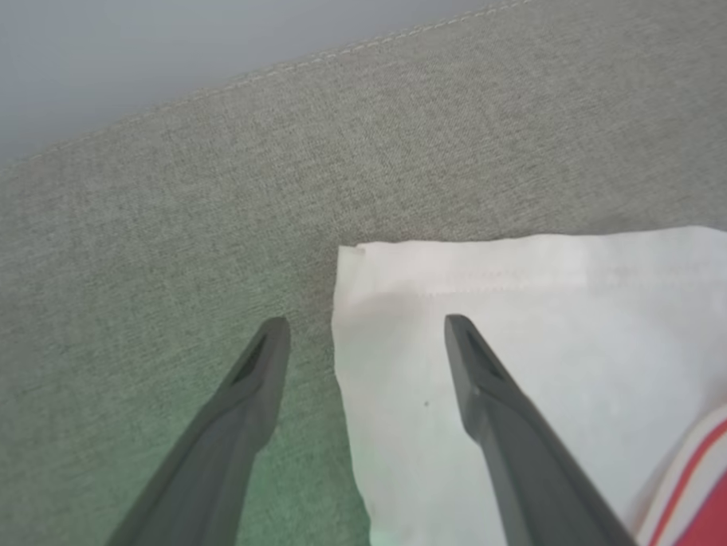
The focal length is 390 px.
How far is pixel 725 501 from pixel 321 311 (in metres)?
0.141

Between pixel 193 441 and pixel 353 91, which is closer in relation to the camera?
pixel 193 441

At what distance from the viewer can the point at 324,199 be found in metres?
0.136

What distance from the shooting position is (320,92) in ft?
0.484

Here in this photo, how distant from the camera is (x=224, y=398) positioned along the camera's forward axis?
77 mm

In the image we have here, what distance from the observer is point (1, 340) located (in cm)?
12.0

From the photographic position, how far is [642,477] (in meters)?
0.116

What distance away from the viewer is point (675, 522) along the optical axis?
0.113m

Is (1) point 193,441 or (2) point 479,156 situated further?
(2) point 479,156

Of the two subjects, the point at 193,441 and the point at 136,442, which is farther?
the point at 136,442

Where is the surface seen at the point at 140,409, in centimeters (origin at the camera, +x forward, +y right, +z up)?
(11.6, -6.6, -4.0)

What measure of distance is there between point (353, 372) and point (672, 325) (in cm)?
10.5

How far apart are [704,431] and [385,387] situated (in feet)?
0.339

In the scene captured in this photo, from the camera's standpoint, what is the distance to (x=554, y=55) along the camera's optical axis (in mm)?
153

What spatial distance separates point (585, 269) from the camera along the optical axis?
0.127m

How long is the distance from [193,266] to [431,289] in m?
0.078

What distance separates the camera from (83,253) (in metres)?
0.129

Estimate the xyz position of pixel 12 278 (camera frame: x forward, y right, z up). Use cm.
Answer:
(12.6, -11.5, -0.2)

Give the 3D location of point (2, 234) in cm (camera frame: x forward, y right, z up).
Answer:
(13.0, -12.3, 1.3)

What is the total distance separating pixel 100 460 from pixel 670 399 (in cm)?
17.4
